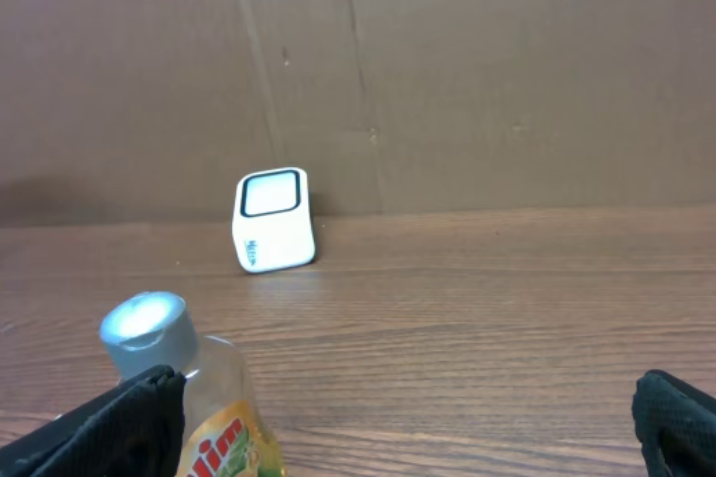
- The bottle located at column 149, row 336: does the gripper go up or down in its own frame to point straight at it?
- down
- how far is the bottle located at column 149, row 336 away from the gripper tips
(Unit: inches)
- 5.1 inches
